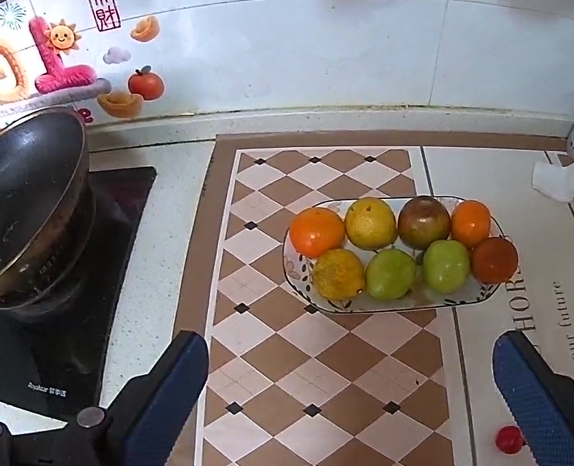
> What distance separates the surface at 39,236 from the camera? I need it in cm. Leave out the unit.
36.4
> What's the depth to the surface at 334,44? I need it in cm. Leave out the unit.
49.5
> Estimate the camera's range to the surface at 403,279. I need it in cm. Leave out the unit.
40.4
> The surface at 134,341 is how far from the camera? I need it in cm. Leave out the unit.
44.5
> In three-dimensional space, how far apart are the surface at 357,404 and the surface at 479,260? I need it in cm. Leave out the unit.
20.0
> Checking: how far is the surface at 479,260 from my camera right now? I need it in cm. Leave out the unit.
38.8
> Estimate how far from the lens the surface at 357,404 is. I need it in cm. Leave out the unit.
37.9
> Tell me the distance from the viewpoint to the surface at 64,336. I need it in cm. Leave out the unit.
45.0
